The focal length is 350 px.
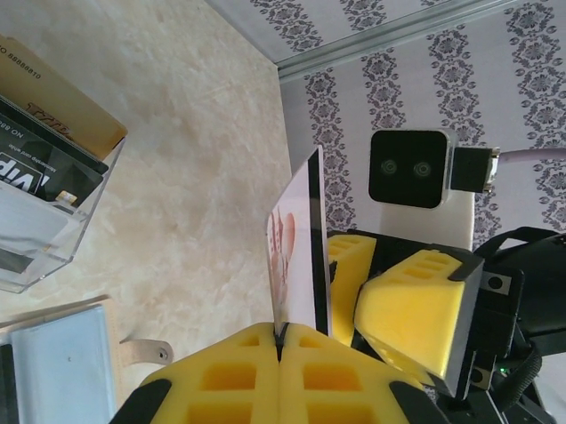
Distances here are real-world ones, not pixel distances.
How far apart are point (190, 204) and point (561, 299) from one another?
0.35 meters

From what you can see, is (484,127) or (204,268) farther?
(484,127)

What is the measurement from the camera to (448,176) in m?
0.18

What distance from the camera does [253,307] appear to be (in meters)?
0.52

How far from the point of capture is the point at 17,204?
0.20m

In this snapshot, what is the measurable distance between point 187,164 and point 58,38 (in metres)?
0.18

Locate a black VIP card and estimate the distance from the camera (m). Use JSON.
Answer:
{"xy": [43, 172], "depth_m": 0.217}

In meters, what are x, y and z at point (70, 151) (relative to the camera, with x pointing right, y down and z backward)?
(-0.136, -0.039, -0.220)

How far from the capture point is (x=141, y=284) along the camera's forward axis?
33.2 centimetres

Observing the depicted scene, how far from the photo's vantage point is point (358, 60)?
769 millimetres

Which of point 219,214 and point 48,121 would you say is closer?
point 48,121

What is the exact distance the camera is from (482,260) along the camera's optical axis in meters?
0.15

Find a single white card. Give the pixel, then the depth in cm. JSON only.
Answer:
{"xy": [296, 249], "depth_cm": 10.7}

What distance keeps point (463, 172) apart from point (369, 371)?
0.14 metres

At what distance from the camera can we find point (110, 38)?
13.59 inches

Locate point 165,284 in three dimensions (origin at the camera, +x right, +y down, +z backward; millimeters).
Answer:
(-123, 75, -363)

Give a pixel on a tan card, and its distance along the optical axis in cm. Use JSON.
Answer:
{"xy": [60, 100], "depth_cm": 21.7}

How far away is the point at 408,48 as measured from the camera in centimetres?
72.6

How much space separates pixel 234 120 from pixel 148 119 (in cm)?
19.7

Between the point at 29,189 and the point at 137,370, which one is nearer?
the point at 29,189
